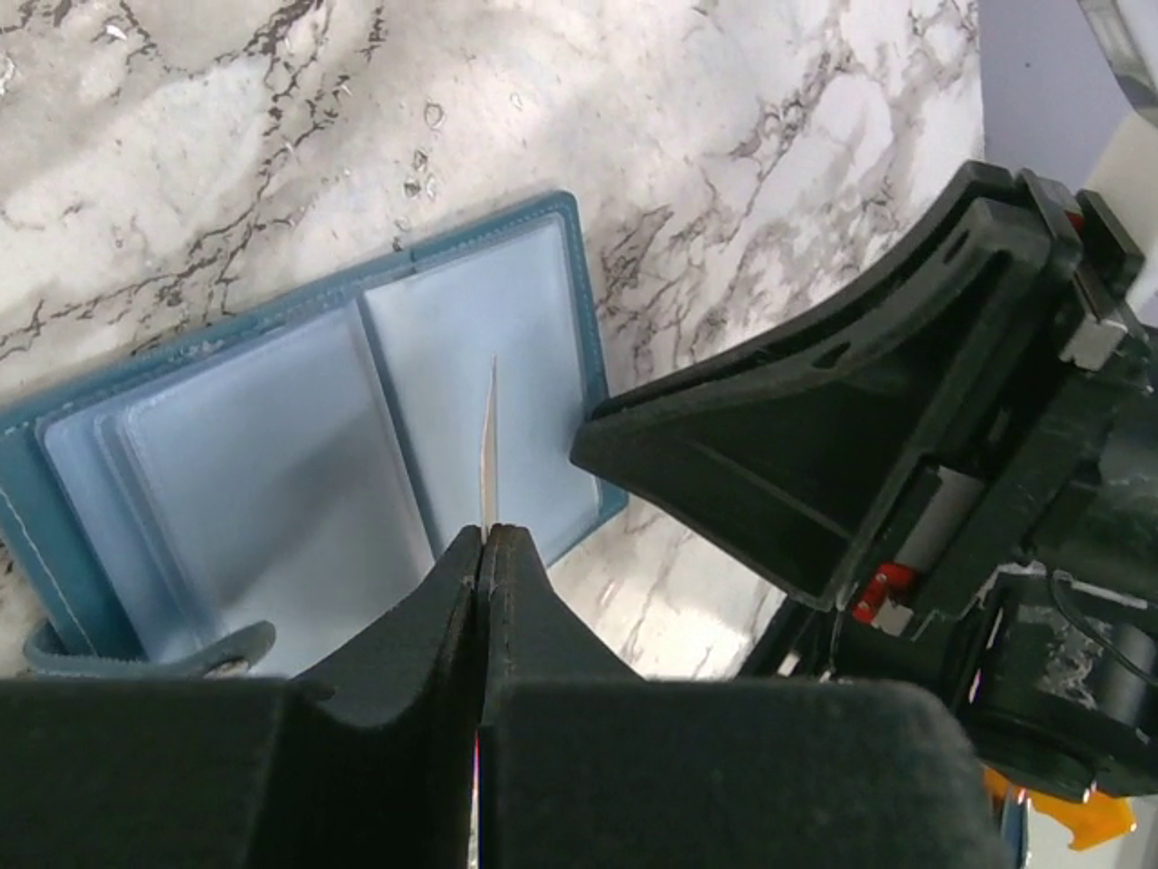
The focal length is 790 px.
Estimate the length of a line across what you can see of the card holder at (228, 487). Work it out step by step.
Actual size ≈ 15.6 cm
Opposite edges: (35, 586), (601, 359)
Size in the image = sqrt((601 - 35)^2 + (586 - 359)^2) = 610 px
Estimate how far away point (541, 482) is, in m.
0.23
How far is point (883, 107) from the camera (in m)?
0.36
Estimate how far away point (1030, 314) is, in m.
0.15
